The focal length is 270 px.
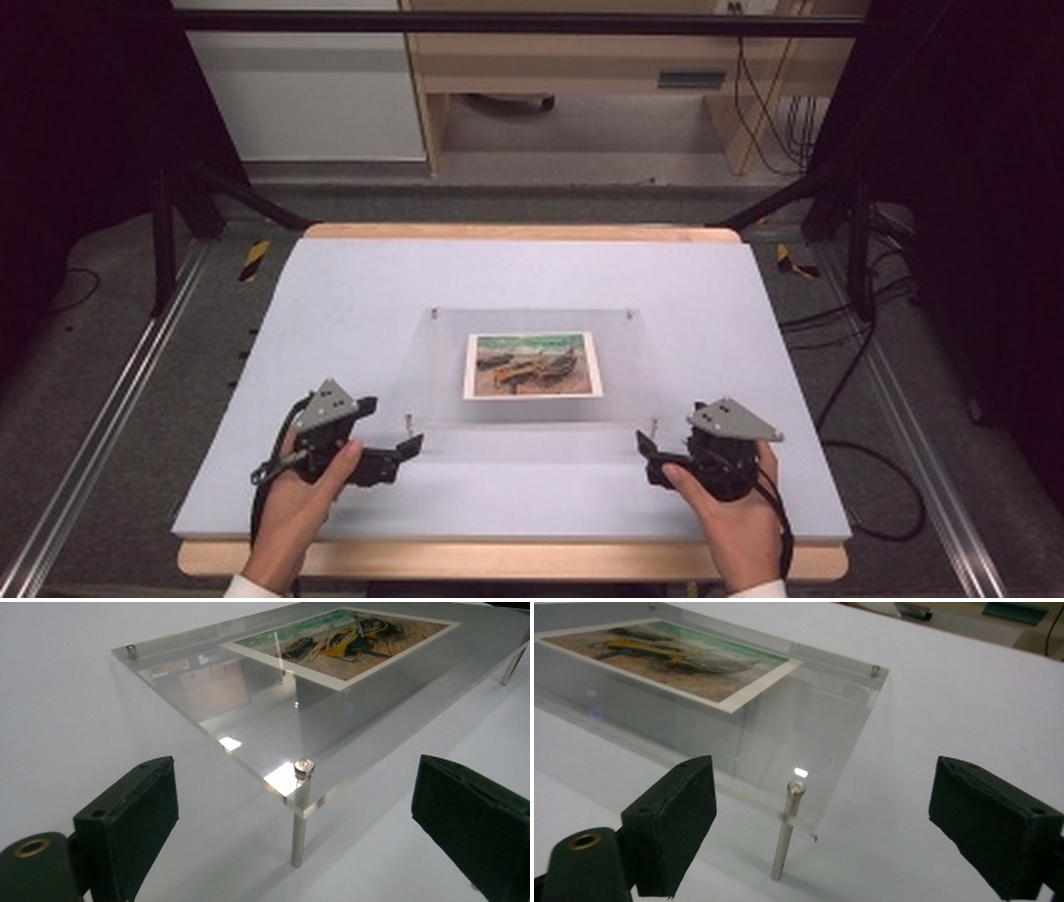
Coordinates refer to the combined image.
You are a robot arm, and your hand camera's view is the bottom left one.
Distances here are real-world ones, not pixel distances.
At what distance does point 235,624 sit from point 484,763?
0.265 m

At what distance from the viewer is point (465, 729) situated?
0.231m

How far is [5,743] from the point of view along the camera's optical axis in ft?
0.588

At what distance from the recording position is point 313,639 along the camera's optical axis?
0.234m

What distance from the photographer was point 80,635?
27.0cm

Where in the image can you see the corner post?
(297, 818)

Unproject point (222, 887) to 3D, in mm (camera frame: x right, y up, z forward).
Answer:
(-22, -68, 136)

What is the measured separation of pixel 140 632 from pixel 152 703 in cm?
11.6

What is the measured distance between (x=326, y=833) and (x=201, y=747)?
3.98 inches

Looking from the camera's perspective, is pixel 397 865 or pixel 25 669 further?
pixel 25 669

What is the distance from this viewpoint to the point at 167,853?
144mm

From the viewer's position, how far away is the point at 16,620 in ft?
0.903

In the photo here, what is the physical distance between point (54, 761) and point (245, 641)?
0.174 metres

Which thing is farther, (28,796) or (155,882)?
(28,796)

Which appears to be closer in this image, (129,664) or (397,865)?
(397,865)

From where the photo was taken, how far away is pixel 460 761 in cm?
20.7

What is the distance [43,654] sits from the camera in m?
0.244

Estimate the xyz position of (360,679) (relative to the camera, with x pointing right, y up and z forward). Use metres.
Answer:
(0.061, 0.047, 0.172)
